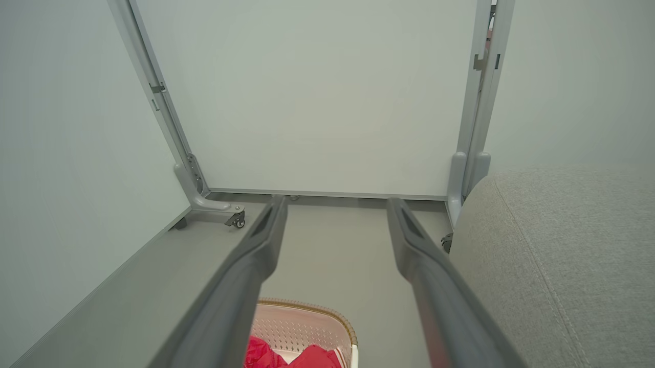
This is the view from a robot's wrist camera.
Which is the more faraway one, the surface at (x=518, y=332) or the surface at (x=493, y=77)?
The surface at (x=493, y=77) is deeper.

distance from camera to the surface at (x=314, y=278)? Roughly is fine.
Roughly 70 cm.

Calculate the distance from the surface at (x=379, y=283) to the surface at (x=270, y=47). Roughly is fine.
Looks like 73 cm.

